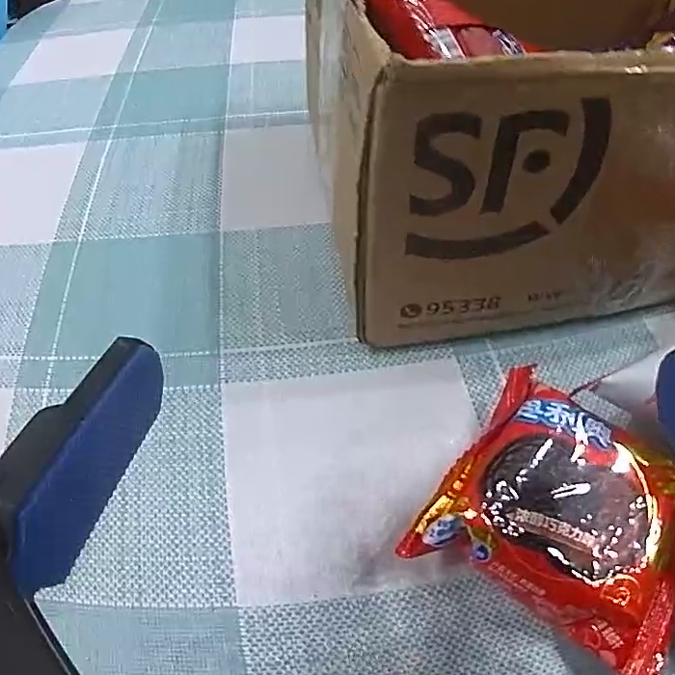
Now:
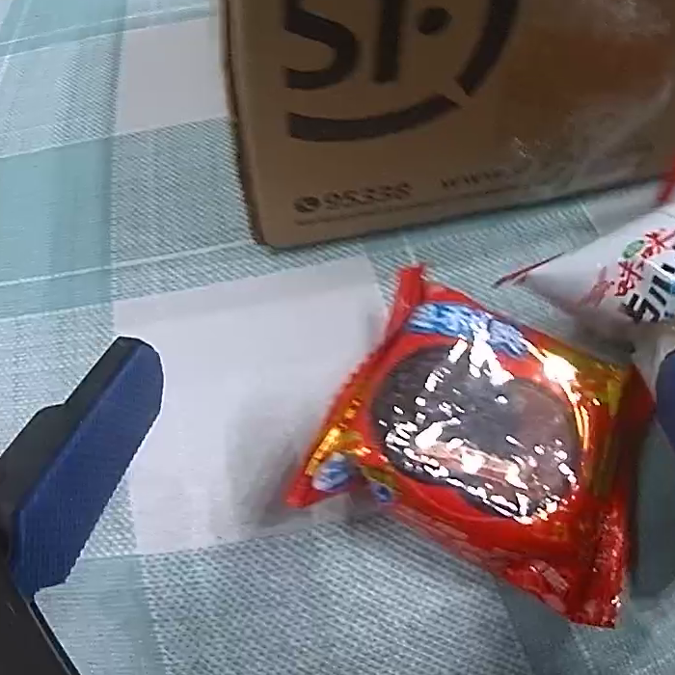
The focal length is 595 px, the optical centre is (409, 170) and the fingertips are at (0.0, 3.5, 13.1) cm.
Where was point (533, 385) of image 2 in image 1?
[613, 473]
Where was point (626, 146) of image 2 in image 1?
out of view
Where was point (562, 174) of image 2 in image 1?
[630, 290]
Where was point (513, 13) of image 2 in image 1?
[602, 155]
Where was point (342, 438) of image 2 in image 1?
[451, 503]
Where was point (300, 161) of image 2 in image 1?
[411, 274]
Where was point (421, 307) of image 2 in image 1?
[528, 401]
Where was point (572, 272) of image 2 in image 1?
[638, 379]
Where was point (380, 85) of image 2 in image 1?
[487, 213]
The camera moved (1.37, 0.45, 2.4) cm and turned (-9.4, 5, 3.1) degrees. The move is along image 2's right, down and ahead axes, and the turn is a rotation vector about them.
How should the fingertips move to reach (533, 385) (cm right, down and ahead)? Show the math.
Same point in image 1: (613, 473)
Lens distortion: too large to triangulate
Depth by eye ≈ 11.9 cm
Right of the camera ≈ 2.7 cm
Down from the camera ≈ 4.6 cm
Offset = (right, down, depth) − fingertips = (2.7, 4.6, 11.9) − (0.0, 3.5, 13.1) = (2.7, 1.1, -1.2) cm
Between the fingers? maybe
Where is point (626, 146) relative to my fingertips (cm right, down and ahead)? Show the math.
Same point in image 1: out of view, so can't triangulate
Depth by eye ≈ 18.6 cm
Right of the camera ≈ 7.1 cm
Down from the camera ≈ -0.8 cm
Offset = (right, down, depth) − fingertips = (7.1, -0.8, 18.6) − (0.0, 3.5, 13.1) = (7.1, -4.3, 5.5) cm
Between the fingers? no
